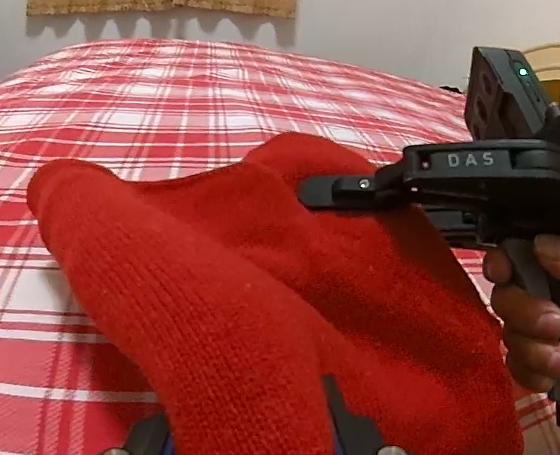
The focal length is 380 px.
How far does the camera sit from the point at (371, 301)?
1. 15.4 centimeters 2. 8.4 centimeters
1

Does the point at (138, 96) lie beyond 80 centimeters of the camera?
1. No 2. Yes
1

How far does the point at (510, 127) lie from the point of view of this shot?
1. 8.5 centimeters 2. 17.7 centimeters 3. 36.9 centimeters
2

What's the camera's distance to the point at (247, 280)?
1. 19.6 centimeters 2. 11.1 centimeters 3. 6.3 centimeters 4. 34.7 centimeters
2

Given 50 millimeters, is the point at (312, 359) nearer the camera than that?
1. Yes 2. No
2

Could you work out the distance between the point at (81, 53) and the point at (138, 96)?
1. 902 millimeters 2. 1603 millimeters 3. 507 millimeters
3

